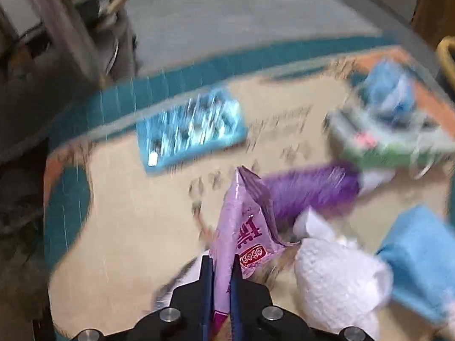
How long is the blister pack from one end to the other, in meters?
Physically, the blister pack is about 0.102 metres in length.
Next, the distance between the purple tube @ (311, 190) and the white tissue @ (338, 284). Answer in meters.
The straight-line distance between the purple tube and the white tissue is 0.076 metres.
quick check: the pink wrapper or the purple tube closer to cam?
Comparing the pink wrapper with the purple tube, the nearer to the camera is the pink wrapper.
As seen in the photo, which lies farther from the camera: the white tissue or the blister pack?
Of the white tissue and the blister pack, the one sitting further away is the blister pack.
The pink wrapper @ (243, 228) from the blue mask @ (427, 262), distance, in meters?
The pink wrapper and the blue mask are 0.130 metres apart.
